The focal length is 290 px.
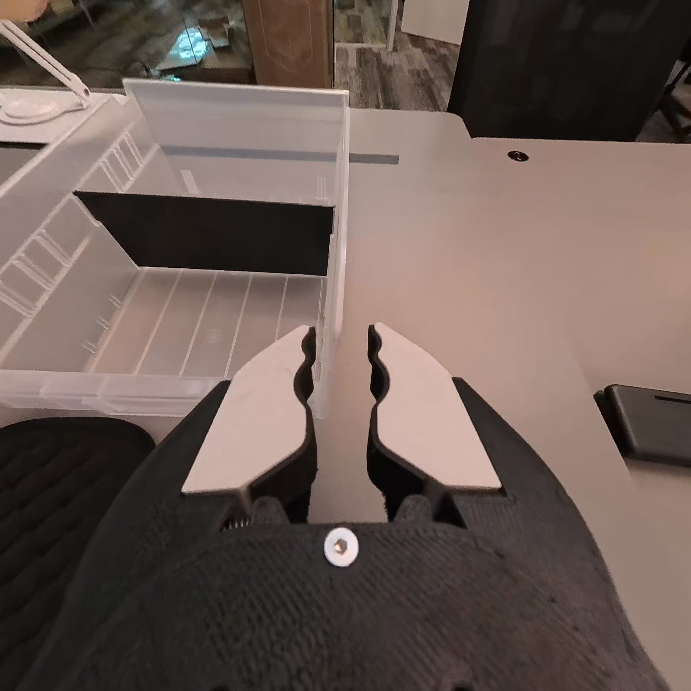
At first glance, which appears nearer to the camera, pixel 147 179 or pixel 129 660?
pixel 129 660

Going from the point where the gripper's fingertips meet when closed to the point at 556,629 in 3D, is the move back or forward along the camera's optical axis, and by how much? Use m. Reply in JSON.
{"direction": "back", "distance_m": 0.104}

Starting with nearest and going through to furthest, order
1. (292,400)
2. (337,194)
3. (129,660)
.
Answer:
1. (129,660)
2. (292,400)
3. (337,194)

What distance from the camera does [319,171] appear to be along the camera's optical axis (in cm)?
33.5

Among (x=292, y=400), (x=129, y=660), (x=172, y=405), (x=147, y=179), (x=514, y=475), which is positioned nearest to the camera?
(x=129, y=660)

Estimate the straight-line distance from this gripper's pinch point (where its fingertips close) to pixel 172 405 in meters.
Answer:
0.118

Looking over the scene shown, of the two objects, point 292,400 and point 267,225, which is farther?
point 267,225

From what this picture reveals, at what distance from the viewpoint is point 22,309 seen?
0.608 ft

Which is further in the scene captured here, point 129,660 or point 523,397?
point 523,397

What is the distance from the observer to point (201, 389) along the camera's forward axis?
165mm

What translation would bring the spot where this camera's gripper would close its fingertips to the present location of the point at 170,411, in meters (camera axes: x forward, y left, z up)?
(0.047, 0.115, -0.050)

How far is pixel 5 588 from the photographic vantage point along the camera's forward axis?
144 millimetres

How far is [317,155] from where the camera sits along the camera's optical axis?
12.70 inches

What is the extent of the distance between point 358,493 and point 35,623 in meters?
0.168

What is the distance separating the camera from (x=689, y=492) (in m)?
0.220

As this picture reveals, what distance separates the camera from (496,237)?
0.333 m

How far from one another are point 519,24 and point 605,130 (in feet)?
1.010

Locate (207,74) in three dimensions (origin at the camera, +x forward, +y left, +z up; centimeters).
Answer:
(221.4, 105.7, 206.9)

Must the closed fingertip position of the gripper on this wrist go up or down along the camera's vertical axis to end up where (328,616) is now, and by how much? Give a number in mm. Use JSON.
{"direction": "down", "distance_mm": 47}

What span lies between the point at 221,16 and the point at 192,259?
5.171m

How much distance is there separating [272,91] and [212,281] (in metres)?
0.187

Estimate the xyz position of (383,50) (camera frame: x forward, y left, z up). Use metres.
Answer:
(2.917, -0.386, 2.971)

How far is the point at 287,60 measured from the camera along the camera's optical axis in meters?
2.085

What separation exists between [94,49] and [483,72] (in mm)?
4052

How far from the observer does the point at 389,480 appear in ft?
0.235

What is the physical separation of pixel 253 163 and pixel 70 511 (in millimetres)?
349

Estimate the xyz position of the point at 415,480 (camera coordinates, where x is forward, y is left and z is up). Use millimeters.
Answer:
(66, -16, -31)
